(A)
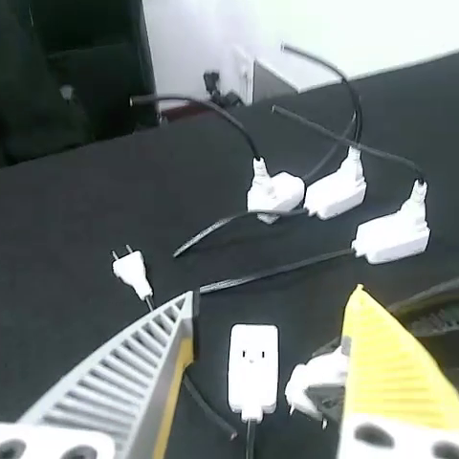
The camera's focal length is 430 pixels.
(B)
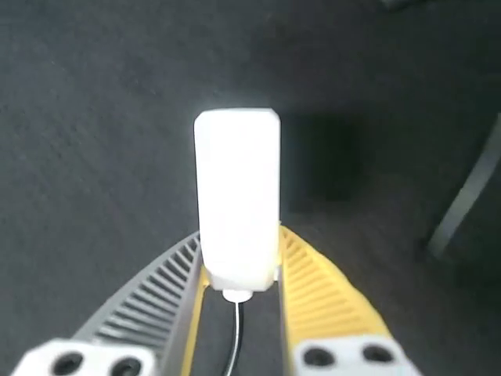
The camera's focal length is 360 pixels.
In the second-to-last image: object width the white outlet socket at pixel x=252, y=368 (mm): 31
